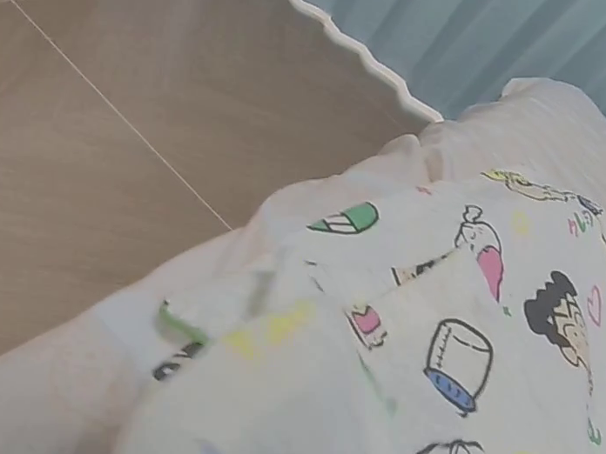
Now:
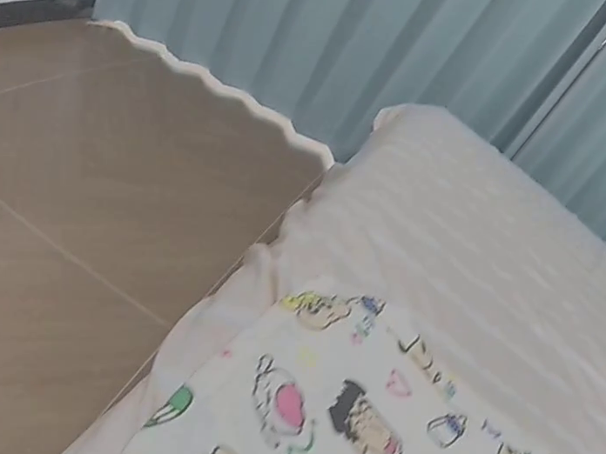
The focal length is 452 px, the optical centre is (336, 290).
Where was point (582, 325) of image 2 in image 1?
out of view
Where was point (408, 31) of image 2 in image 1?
[550, 7]
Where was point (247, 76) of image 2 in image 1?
[368, 30]
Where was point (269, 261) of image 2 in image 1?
[422, 150]
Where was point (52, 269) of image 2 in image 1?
[137, 165]
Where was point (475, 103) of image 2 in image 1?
out of view
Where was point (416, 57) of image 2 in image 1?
[554, 36]
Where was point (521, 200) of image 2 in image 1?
out of view
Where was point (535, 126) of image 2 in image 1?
out of view
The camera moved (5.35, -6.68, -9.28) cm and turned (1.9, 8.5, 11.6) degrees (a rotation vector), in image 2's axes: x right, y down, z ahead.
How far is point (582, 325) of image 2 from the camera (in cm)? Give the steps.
Match in image 1: out of view, so can't triangulate
Depth ≈ 64.4 cm
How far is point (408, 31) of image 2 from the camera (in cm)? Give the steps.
Match in image 1: (550, 7)
Lens distortion: too large to triangulate
Depth ≈ 134.1 cm
